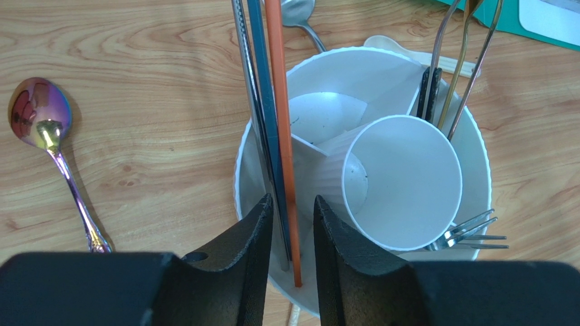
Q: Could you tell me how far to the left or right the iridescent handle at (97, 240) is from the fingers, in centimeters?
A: left by 13.7
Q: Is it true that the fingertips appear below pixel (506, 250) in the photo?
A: no
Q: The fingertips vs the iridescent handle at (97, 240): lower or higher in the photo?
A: higher
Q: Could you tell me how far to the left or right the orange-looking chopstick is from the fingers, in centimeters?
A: left by 0.6
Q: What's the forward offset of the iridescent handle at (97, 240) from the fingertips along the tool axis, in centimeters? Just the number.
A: 0.8
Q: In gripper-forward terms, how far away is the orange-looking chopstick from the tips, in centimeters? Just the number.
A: 2.1
